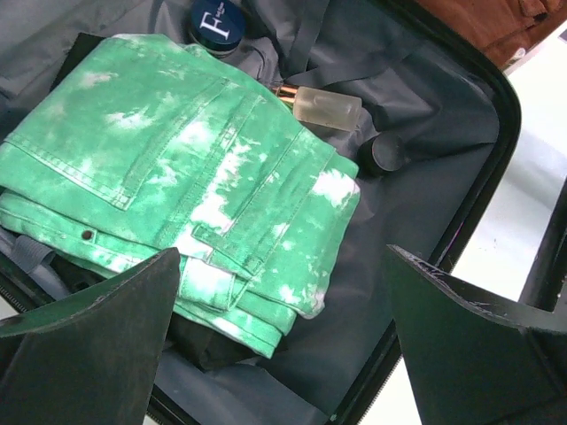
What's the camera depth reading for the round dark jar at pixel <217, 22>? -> 0.397 m.
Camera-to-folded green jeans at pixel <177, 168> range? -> 0.287 m.
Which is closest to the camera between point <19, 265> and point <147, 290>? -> Point <147, 290>.
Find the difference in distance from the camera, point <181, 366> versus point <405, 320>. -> 0.143 m.
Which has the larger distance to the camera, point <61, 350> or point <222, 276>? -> Point <222, 276>.
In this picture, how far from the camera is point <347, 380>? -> 0.259 m.
